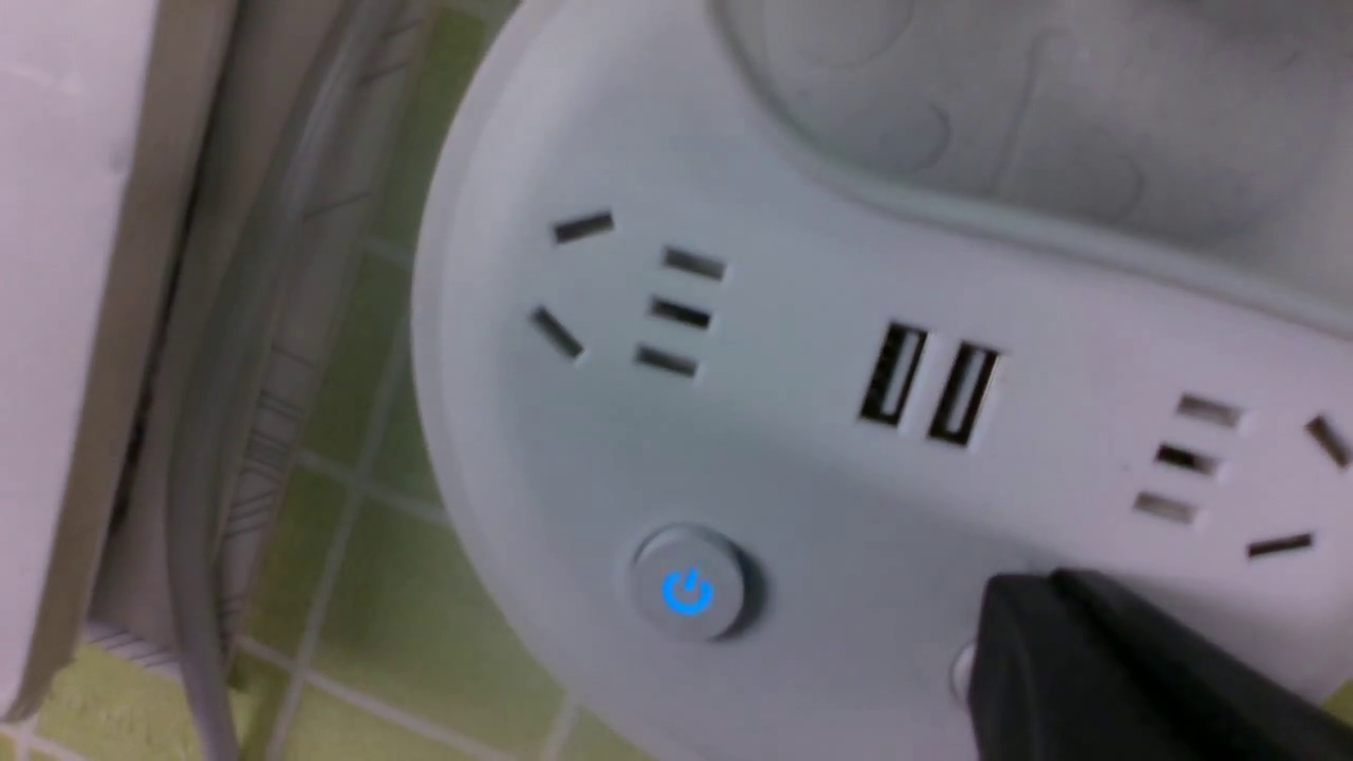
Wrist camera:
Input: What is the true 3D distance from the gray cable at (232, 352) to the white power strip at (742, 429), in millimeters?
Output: 85 mm
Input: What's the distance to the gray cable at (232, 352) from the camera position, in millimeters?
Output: 151 mm
